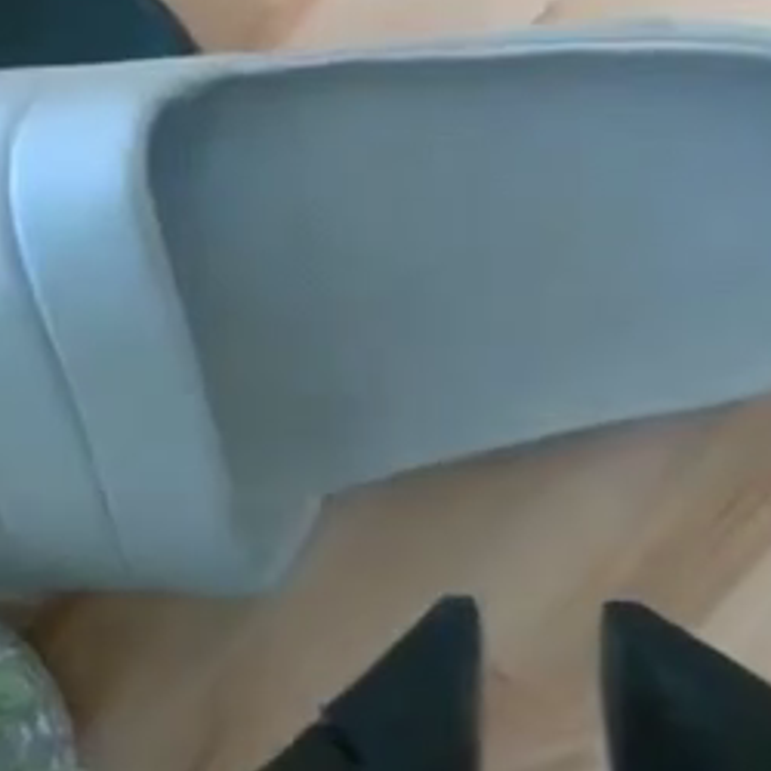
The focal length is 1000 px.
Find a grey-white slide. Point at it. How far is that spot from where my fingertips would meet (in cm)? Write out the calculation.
Where the fingertips would meet: at (541, 639), depth ≈ 11.0 cm
Grey-white slide: at (171, 291), depth ≈ 16.3 cm
Forward = object depth − fingertip depth = 16.3 − 11.0 = 5.3 cm
Right of the fingertips ≈ -5.5 cm
Down from the fingertips ≈ -4.7 cm
Straight-line distance = √(forward² + right² + down²) = √(5.3² + (-5.5)² + (-4.7)²) = 9.0 cm
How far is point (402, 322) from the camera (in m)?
0.203
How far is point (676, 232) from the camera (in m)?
0.206
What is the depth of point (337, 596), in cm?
24.9
